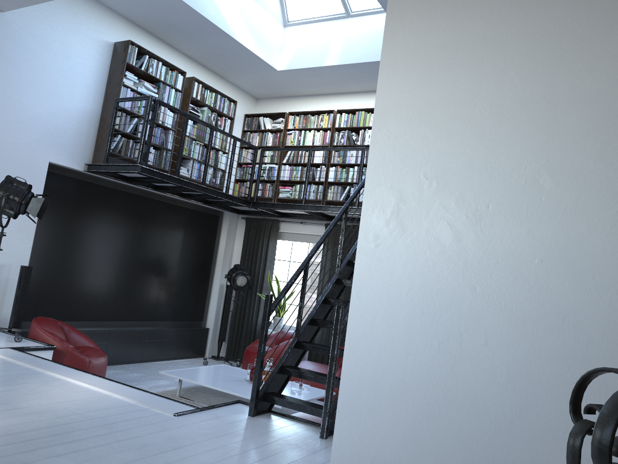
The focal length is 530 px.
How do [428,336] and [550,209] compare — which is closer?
[550,209]

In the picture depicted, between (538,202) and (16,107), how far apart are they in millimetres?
5497

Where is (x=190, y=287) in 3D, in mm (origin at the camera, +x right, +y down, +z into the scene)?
(-1886, 1219, 8505)

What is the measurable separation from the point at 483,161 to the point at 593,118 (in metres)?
0.53

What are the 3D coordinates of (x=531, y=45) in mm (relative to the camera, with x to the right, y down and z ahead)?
(1125, -834, 2706)

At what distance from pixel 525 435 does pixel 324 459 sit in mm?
1118

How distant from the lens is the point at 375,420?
2.76 m

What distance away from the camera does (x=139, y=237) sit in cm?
756

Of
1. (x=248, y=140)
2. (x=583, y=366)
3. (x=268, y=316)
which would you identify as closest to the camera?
(x=583, y=366)

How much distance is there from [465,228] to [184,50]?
6215 mm

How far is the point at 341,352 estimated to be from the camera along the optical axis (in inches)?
155

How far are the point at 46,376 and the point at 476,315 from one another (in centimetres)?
318

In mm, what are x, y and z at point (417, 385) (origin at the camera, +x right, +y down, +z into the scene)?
(547, 877, 2687)

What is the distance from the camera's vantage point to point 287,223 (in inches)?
345

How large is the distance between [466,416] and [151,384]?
4802 mm

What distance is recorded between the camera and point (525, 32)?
2733 millimetres

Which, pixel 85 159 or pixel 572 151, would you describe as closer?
pixel 572 151

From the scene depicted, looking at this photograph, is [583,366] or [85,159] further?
[85,159]

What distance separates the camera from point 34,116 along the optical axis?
6008mm

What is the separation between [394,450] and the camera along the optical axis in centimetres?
269

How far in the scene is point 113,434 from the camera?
9.54 feet

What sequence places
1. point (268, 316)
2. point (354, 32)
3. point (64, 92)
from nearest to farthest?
point (268, 316)
point (64, 92)
point (354, 32)

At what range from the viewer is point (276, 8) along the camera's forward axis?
785 cm
